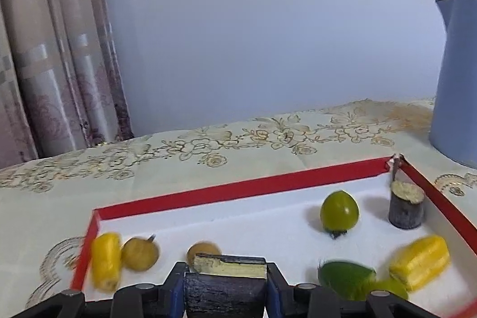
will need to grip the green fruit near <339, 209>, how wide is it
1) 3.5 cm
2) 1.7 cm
1)

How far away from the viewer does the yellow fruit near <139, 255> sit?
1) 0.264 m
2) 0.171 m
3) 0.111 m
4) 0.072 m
1)

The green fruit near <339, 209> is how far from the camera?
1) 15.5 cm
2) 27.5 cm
2)

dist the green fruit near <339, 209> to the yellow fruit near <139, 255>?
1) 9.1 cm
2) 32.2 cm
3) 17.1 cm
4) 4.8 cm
3)

